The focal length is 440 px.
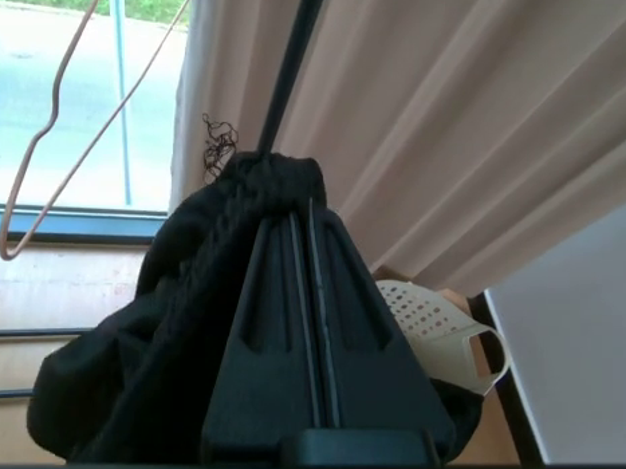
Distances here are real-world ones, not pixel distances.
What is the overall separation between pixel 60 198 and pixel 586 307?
1.54 metres

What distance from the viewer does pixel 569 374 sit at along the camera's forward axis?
1.28 meters

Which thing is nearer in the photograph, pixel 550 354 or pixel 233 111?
pixel 233 111

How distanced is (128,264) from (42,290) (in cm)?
24.3

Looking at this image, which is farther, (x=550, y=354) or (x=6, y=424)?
(x=550, y=354)

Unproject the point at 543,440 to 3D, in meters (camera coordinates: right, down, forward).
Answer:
(0.679, 0.611, 1.344)

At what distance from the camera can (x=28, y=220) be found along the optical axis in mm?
1189

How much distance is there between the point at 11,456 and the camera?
3.063 ft

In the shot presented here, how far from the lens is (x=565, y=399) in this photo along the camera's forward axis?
1.29 m

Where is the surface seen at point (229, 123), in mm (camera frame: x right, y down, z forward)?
(-146, -194, 745)

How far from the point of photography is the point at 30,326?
3.520 ft

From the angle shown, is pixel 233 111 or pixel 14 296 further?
pixel 14 296

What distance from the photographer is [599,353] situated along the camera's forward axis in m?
1.20

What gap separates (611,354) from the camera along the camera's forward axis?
1175 mm

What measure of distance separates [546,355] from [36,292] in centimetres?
147.6

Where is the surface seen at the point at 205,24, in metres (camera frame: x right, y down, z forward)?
(-0.148, -0.290, 0.582)

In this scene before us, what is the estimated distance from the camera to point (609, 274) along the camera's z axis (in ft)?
3.87

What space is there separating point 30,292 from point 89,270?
6.50 inches

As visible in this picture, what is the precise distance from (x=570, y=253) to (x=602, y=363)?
297mm

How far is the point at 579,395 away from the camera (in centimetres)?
125.1
